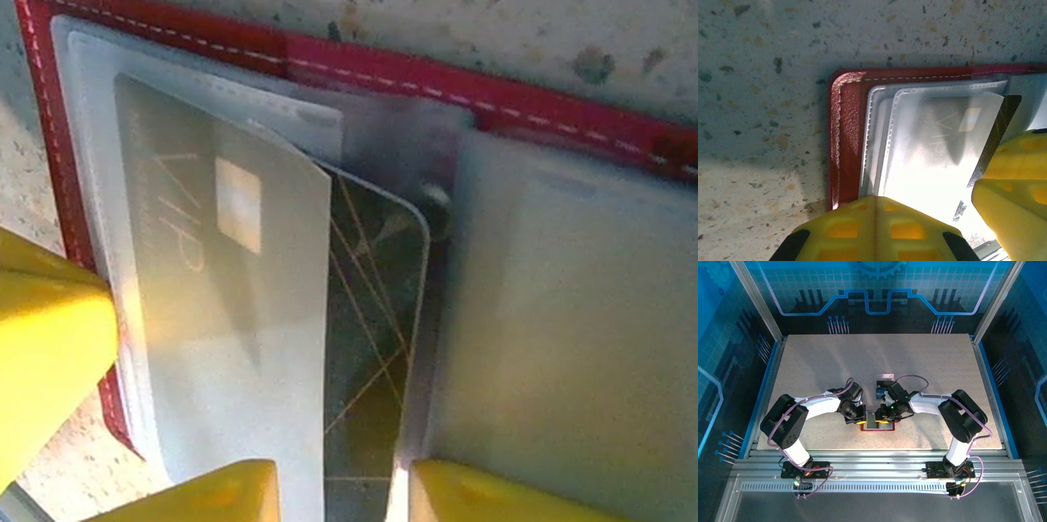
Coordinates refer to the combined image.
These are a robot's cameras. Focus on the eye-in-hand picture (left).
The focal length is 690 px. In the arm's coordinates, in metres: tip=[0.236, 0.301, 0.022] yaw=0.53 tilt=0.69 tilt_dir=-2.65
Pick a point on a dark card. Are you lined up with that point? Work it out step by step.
Dark card: pixel (374, 317)
Going straight down, the gripper lands at: (367, 472)
Error right in the picture ≈ 0.001 m
Error up in the picture ≈ 0.026 m
Picture right, in the arm's axes = (cos(yaw), sin(yaw)) = (cos(0.53), sin(0.53)) = (0.863, 0.506)
Picture up, in the arm's axes = (-sin(yaw), cos(yaw)) = (-0.506, 0.863)
Move = error right × picture right + error up × picture up = 0.001 × (0.863, 0.506) + 0.026 × (-0.506, 0.863) = (-0.012, 0.023) m
New position = tip + move = (0.236, 0.301) + (-0.012, 0.023) = (0.224, 0.324) m
Length of the move = √((-0.012)² + 0.023²) = 0.026 m
Lined up (within 0.02 m)? 0.026 ≥ 0.02, so no
